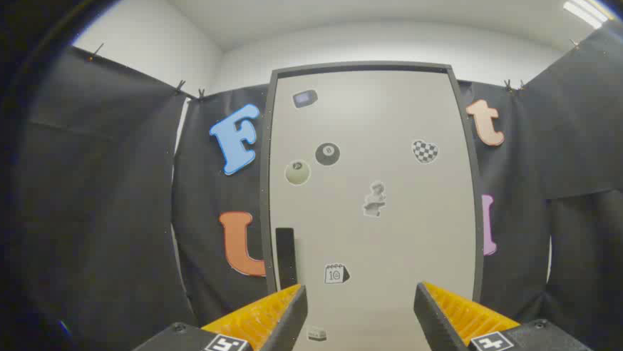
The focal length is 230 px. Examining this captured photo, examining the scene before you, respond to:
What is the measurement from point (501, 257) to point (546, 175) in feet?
1.806

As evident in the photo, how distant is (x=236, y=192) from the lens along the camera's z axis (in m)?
1.062

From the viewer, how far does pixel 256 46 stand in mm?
2195

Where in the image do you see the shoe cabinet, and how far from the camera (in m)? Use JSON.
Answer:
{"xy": [382, 150], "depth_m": 0.425}

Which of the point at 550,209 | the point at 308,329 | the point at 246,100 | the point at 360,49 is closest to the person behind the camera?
the point at 308,329

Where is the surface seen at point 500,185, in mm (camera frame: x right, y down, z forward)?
(935, 29, 890)

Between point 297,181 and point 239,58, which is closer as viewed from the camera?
point 297,181

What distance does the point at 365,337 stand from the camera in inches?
13.94

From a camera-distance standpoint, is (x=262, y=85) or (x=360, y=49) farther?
(x=360, y=49)

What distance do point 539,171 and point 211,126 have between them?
5.903ft

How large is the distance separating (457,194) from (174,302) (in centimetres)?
132.8

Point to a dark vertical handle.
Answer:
[285,256]

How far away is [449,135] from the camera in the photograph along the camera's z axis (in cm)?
39.6

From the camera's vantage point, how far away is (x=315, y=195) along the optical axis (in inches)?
17.17

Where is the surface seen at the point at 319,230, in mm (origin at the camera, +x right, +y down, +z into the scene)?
(13, 114, 419)

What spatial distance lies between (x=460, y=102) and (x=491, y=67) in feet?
5.921

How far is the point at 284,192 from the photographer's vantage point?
45.3 centimetres

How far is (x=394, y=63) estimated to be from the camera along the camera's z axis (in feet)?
1.497

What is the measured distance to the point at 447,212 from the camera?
0.368 metres
